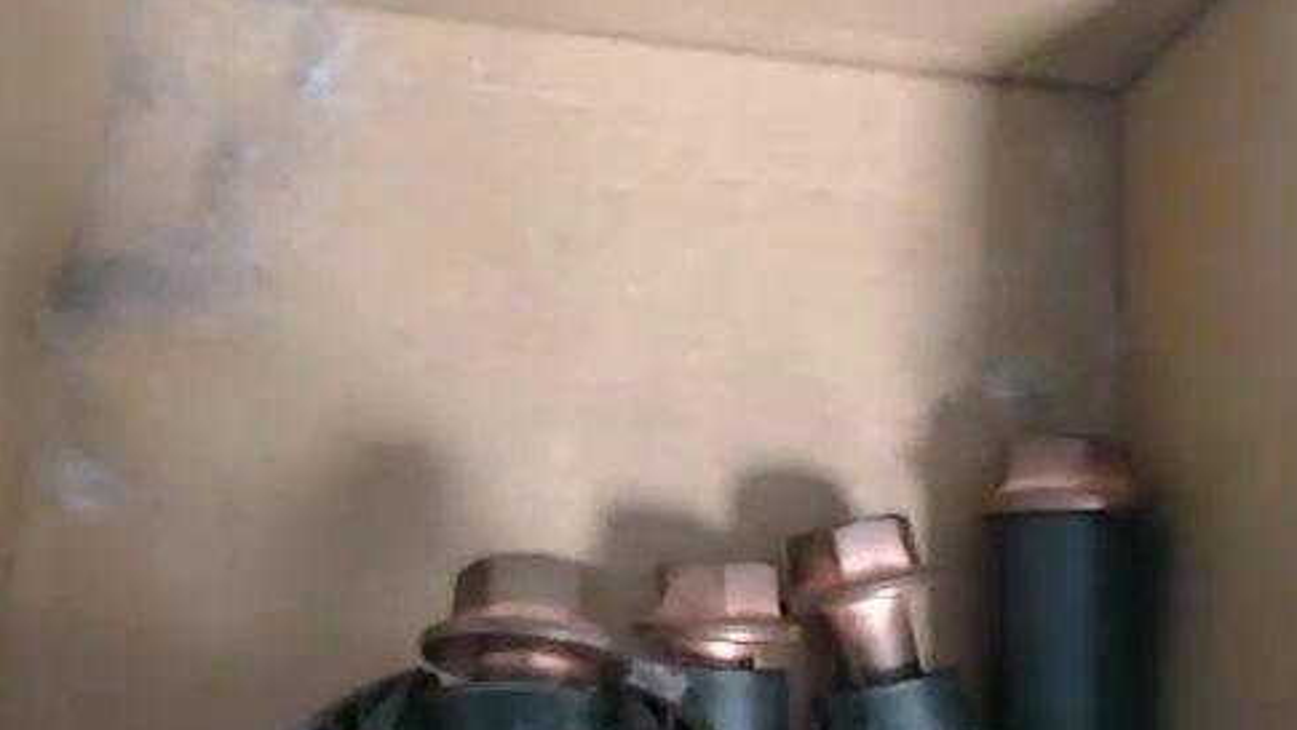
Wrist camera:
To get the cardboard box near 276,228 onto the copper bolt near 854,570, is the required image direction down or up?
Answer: down
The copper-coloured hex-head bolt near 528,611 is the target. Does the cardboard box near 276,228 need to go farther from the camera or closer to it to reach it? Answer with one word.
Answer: closer
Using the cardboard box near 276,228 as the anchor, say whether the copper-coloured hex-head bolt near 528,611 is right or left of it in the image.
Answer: right
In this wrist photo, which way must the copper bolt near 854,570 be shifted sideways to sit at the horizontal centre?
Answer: left
